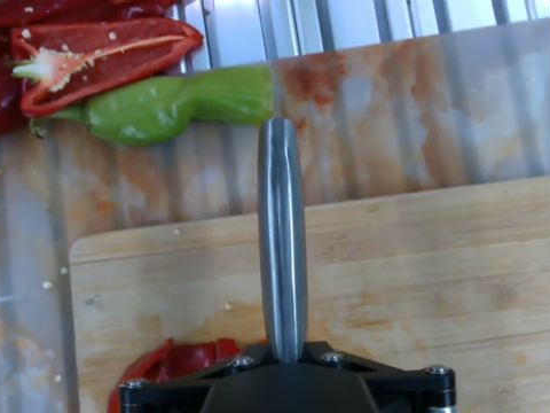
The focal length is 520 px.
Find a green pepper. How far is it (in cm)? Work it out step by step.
Position in the image: (141, 114)
Opposite edges: (82, 123), (271, 89)
Size in pixels = √((271 - 82)² + (123 - 89)²) = 192 px
Real size ≈ 12.4 cm
Distance from the camera = focal length × real size / size in pixels = 520 × 12.4 / 192 = 33.6 cm
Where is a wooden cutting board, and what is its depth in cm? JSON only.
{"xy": [464, 281], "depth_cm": 32.0}
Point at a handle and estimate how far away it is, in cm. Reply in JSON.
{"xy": [283, 270], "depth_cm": 15.7}
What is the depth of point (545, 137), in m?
0.346
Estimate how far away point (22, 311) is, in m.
0.347
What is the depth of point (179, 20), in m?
0.361
